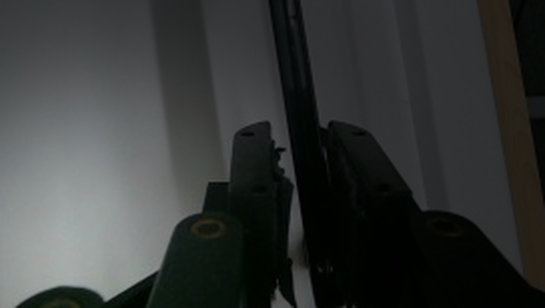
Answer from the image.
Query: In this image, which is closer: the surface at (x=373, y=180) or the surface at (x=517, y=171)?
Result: the surface at (x=373, y=180)
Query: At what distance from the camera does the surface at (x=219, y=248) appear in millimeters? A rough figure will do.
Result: 68mm
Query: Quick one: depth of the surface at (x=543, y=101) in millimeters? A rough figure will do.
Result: 1316mm
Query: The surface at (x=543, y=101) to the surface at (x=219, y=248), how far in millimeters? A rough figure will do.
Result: 1505mm
